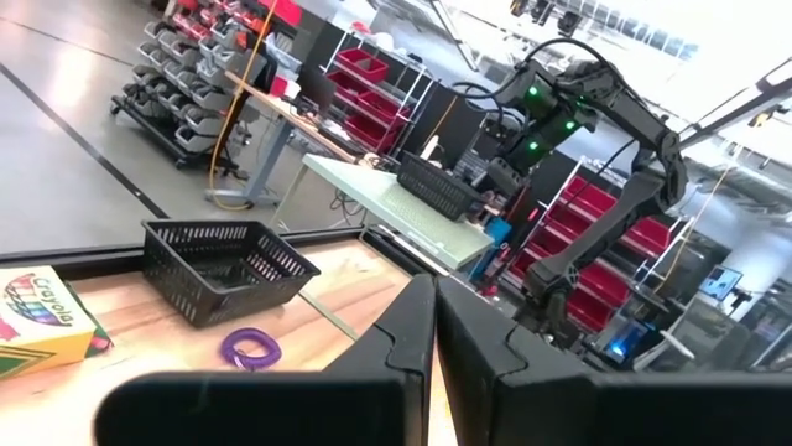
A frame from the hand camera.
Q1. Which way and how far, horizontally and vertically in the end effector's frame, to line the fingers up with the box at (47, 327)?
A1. left: 230 millimetres, down: 88 millimetres

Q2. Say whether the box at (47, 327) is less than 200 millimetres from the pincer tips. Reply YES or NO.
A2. NO

